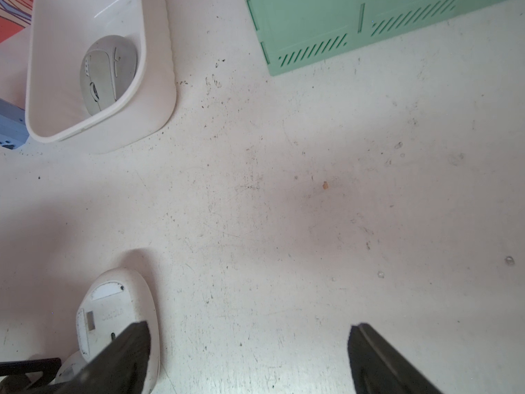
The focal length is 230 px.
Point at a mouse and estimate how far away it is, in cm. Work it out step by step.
Location: (109, 65)
Endpoints: (85, 105), (127, 38)
Size in pixels = √((127 - 85)² + (105 - 38)²) = 79 px
Physical size ≈ 9.2 cm
Depth = focal length · physical size / size in pixels = 230 · 9.2 / 79 = 26.8 cm
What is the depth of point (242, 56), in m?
0.264
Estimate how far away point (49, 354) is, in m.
0.264
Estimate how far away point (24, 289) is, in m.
0.296
